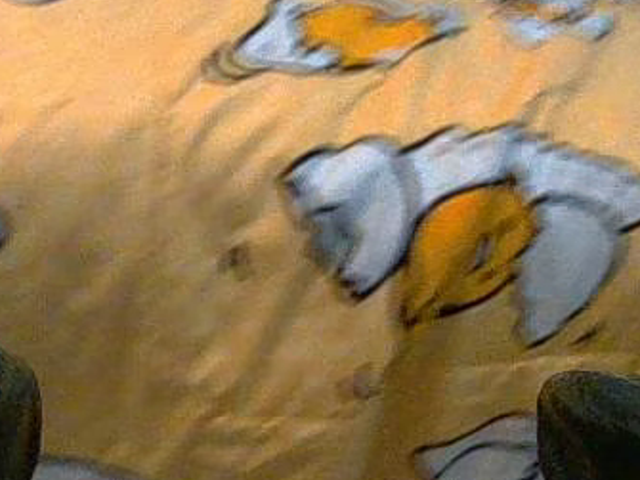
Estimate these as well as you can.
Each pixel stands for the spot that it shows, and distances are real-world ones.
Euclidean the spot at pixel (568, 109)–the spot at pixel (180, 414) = 391 mm.
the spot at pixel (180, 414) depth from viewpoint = 556 mm.
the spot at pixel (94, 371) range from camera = 537 mm.
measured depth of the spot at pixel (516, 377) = 630 mm.
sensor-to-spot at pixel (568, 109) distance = 660 mm.
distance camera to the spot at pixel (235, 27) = 612 mm.
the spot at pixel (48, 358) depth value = 525 mm.
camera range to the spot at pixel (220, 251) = 532 mm.
